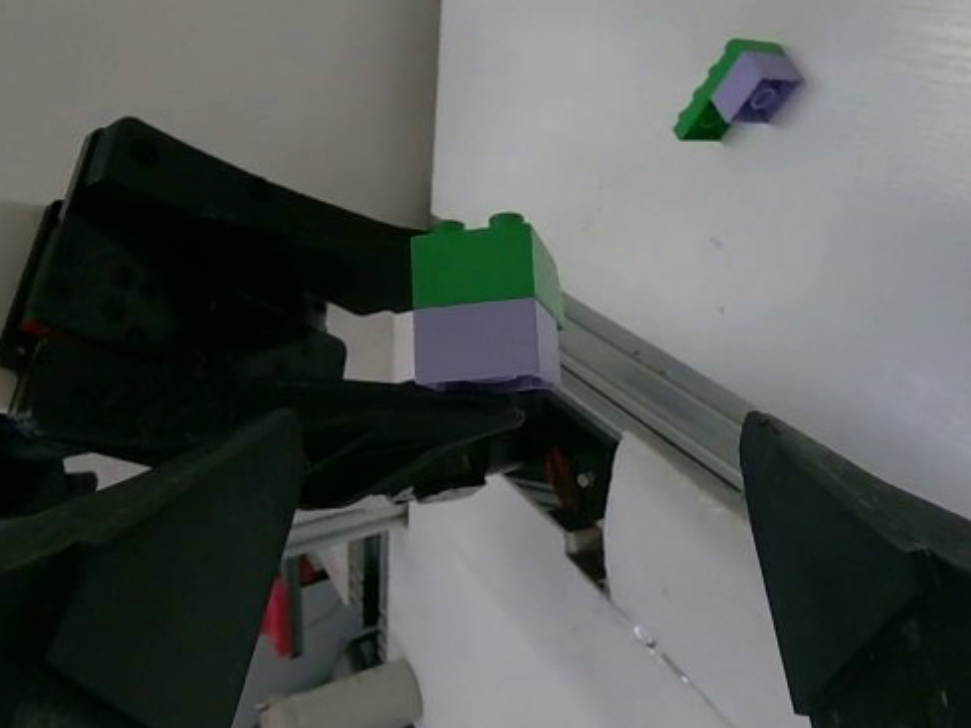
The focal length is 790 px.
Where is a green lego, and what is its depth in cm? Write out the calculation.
Location: (499, 262)
Edge pixels: (410, 254), (557, 272)
Size in pixels = √((557 - 410)² + (272 - 254)²) = 148 px
True size ≈ 4.0 cm
Distance from the camera = focal length · true size / size in pixels = 790 · 4.0 / 148 = 21.4 cm
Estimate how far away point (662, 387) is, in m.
0.528
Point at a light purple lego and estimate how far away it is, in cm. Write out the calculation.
Location: (499, 344)
Edge pixels: (416, 349), (557, 342)
Size in pixels = √((557 - 416)² + (349 - 342)²) = 141 px
True size ≈ 3.7 cm
Distance from the camera = focal length · true size / size in pixels = 790 · 3.7 / 141 = 20.7 cm
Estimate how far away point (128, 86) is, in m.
0.666
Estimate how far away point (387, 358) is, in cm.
90.0
